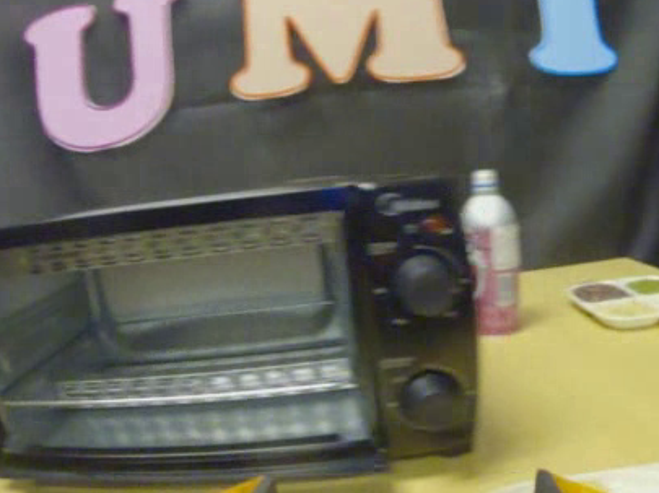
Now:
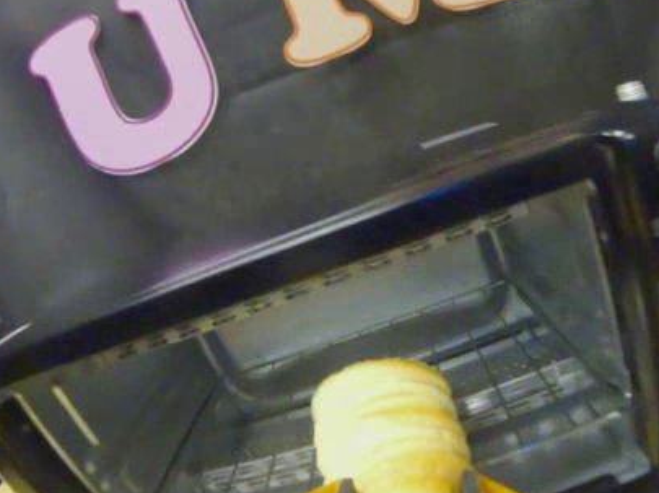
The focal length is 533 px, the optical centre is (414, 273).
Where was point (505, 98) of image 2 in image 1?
[399, 162]
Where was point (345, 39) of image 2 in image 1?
[284, 84]
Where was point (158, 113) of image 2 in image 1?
[116, 105]
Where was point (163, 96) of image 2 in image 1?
[124, 93]
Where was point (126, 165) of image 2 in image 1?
[74, 141]
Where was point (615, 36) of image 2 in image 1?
[518, 130]
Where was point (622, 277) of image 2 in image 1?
[355, 282]
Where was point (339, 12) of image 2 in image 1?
[286, 59]
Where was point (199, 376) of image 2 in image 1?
[80, 313]
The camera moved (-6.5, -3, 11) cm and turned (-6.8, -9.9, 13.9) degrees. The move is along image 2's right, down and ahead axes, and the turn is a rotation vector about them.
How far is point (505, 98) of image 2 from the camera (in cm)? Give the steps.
In image 1: (399, 162)
Lens distortion: too large to triangulate
Depth: about 64.6 cm
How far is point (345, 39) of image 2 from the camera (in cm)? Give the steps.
In image 1: (284, 84)
Lens distortion: too large to triangulate
Depth: about 61.0 cm
